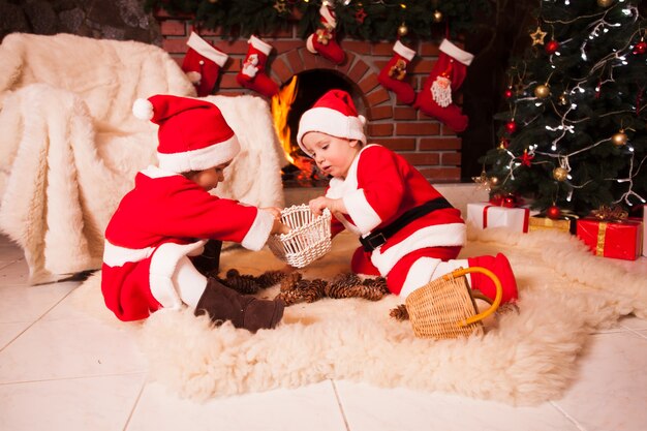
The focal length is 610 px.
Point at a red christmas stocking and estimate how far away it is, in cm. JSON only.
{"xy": [445, 86], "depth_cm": 289.4}
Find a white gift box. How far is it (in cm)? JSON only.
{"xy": [497, 216], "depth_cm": 241.9}
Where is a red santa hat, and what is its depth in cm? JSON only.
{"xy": [188, 132], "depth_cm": 150.3}
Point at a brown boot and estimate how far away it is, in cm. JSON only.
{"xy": [239, 308], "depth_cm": 144.3}
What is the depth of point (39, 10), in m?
3.098
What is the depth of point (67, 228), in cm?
177.8
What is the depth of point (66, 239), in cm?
178.2
